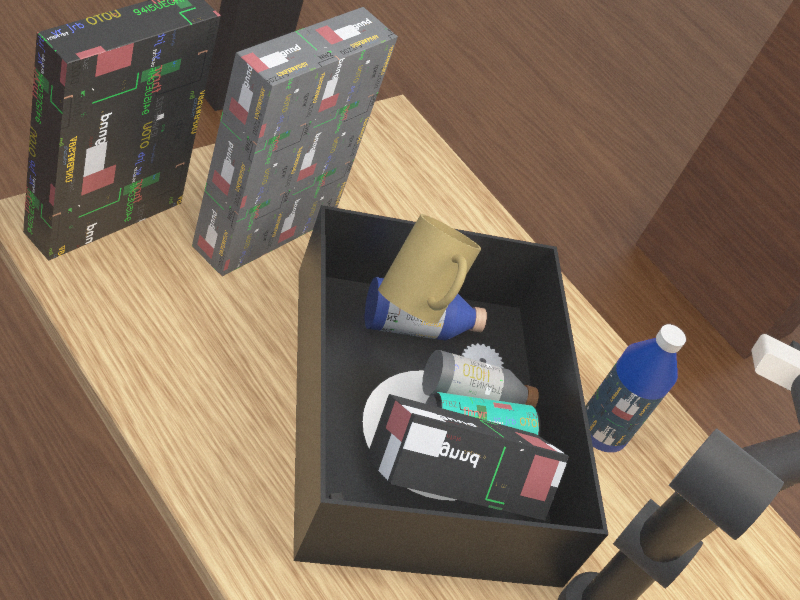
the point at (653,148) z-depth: 3.4 meters
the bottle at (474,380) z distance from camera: 1.3 meters
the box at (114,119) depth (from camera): 1.2 meters
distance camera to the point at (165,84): 1.3 meters
